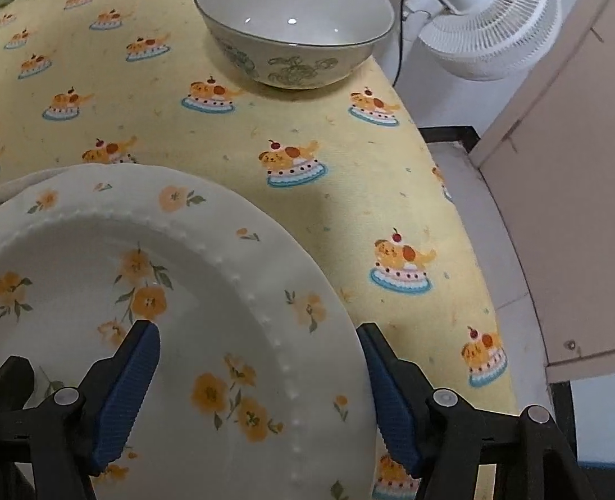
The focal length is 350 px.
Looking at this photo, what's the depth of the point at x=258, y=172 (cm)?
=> Maybe 19.9 centimeters.
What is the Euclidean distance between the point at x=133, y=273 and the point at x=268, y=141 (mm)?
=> It's about 123 millimeters.
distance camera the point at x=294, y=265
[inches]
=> Roughly 4.4 inches from the viewpoint.
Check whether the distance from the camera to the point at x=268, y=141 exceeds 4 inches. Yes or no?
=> Yes.
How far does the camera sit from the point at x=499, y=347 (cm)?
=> About 18.4 centimeters.
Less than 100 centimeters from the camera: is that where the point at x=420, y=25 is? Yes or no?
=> Yes.
